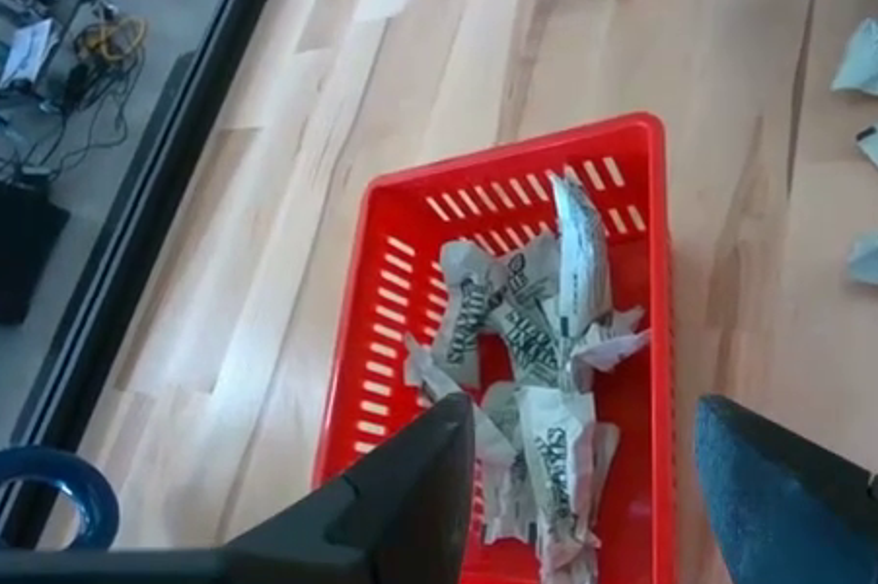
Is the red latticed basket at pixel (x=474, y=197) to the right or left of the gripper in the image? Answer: left
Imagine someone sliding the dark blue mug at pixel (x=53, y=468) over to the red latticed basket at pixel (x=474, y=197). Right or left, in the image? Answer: right
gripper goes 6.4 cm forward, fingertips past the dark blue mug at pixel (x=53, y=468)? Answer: no
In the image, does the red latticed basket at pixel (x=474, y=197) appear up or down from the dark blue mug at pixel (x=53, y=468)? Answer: up
